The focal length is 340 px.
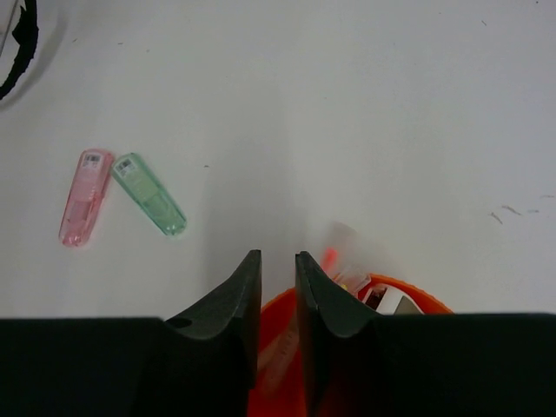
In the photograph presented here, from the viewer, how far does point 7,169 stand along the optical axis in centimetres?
29.4

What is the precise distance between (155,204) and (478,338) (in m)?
0.277

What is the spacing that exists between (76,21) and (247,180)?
0.257m

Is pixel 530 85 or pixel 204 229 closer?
pixel 204 229

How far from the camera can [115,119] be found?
0.316 m

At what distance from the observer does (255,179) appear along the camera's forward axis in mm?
303

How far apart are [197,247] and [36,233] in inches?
5.20

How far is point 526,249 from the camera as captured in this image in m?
0.290

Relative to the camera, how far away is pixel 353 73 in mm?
348

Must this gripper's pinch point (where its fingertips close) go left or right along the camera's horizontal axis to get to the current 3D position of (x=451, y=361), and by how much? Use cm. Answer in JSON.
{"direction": "right", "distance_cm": 1.8}

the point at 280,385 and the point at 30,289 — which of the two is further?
the point at 30,289

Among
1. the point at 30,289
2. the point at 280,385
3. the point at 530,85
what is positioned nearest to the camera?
the point at 280,385

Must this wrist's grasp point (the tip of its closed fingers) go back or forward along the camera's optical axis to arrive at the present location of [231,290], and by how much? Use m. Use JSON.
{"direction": "back", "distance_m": 0.048}

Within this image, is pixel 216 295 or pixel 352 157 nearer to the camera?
pixel 216 295

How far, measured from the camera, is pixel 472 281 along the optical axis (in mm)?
279

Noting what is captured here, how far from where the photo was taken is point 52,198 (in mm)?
287

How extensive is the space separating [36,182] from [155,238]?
0.118 metres

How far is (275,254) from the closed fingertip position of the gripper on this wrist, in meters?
0.132

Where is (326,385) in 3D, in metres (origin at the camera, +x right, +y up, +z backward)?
(0.009, -0.036, -0.071)

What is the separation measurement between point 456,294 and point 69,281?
308 mm

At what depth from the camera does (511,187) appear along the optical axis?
0.311 meters

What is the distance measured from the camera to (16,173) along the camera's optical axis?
0.293m

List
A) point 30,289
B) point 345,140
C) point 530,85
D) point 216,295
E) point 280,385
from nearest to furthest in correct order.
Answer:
point 216,295, point 280,385, point 30,289, point 345,140, point 530,85

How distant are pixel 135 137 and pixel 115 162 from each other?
34mm

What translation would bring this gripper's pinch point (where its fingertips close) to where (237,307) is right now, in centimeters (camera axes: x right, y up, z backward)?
(-0.9, -0.3, 6.0)

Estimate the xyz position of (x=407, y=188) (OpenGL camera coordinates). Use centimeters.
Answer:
(11.0, 2.1, -30.6)

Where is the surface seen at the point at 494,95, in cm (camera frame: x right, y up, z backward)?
(21.6, 12.1, -34.7)
